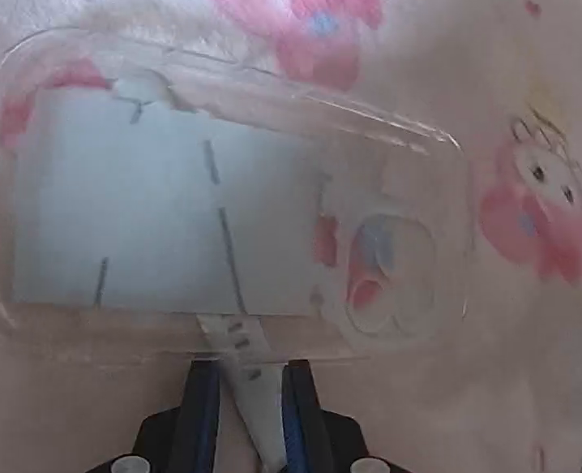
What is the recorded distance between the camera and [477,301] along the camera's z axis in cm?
16.3

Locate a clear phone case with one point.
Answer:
(233, 206)

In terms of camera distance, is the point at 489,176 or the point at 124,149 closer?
the point at 124,149

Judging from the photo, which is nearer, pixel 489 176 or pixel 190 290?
pixel 190 290

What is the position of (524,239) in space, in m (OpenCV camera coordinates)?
(0.092, 0.001, 0.180)

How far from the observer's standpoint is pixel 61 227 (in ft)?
0.32

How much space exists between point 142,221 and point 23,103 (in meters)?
0.04

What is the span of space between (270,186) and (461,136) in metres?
0.08

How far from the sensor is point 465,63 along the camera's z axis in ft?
0.56

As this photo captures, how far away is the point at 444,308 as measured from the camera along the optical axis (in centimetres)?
15.4

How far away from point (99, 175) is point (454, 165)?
0.11 metres

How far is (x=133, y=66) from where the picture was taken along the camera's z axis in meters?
0.11

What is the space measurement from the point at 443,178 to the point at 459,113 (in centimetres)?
2.8

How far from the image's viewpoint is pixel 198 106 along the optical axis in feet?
0.37

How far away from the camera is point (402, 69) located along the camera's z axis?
0.496ft

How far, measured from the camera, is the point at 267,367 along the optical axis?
12.0 cm

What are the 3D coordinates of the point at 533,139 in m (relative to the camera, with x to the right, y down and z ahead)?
(0.103, -0.041, 0.190)

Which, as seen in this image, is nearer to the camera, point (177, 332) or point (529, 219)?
point (177, 332)
